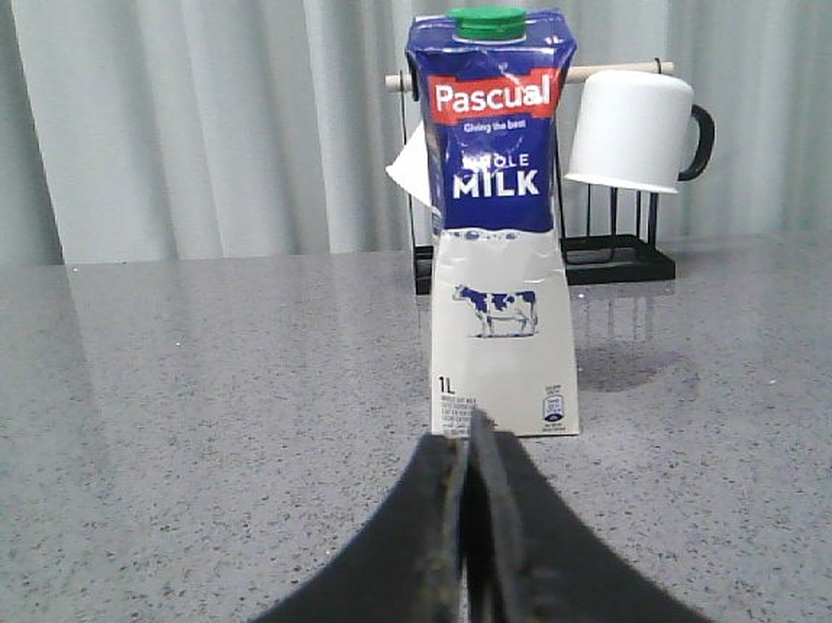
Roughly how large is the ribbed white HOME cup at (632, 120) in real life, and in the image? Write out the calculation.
True span ≈ 8.5 cm
Opposite edges: (620, 187), (641, 73)
Span in the image = √((641 - 620)² + (187 - 73)²) = 116 px
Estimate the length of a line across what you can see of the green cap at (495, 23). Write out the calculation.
True span ≈ 2.8 cm
Opposite edges: (457, 23), (523, 23)
Span in the image = 523 - 457 = 66 px
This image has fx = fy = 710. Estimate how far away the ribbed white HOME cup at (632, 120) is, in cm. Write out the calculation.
Distance = focal length × true span / span in the image = 710 × 8.5 / 116 = 52.0 cm
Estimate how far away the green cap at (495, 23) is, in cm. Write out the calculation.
Distance = focal length × true span / span in the image = 710 × 2.8 / 66 = 30.1 cm
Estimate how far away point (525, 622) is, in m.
0.066
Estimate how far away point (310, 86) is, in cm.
74.3
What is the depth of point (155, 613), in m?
0.249
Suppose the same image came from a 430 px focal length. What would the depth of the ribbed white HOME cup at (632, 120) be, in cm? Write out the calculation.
Distance = focal length × true span / span in the image = 430 × 8.5 / 116 = 31.5 cm
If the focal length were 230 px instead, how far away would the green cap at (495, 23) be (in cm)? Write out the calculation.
Distance = focal length × true span / span in the image = 230 × 2.8 / 66 = 9.8 cm
